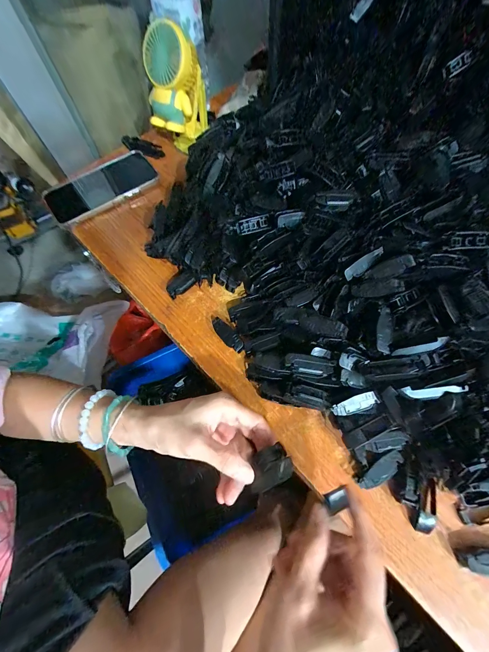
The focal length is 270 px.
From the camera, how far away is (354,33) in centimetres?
40.1

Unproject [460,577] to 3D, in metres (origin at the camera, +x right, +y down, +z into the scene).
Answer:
(0.189, 0.219, 0.238)

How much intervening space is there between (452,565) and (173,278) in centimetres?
40.8

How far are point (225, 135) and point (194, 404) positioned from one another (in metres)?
0.419

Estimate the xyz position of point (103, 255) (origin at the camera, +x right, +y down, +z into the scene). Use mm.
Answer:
(-198, -99, 384)

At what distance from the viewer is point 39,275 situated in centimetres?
110.5

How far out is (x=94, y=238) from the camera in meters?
0.403

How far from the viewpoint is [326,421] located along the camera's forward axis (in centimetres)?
29.1

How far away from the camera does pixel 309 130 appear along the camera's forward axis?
1.179ft

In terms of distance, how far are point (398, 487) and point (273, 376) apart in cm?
15.6

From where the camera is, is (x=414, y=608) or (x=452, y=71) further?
(x=414, y=608)

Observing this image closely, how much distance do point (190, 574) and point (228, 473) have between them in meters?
0.162

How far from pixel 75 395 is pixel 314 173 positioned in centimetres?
36.6

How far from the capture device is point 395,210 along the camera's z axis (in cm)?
29.4

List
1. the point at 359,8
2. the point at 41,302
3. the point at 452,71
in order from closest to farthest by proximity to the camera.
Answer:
the point at 452,71
the point at 359,8
the point at 41,302

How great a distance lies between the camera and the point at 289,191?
0.321 m

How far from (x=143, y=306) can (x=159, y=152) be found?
28.5 centimetres

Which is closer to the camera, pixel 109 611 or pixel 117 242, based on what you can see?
pixel 109 611

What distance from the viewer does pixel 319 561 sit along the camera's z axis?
0.179m

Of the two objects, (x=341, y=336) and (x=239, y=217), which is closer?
(x=341, y=336)

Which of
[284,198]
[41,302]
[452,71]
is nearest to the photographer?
[284,198]

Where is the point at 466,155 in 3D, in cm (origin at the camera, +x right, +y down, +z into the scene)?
(25.0, -19.2, 30.7)

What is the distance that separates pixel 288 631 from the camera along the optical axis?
16.0 centimetres
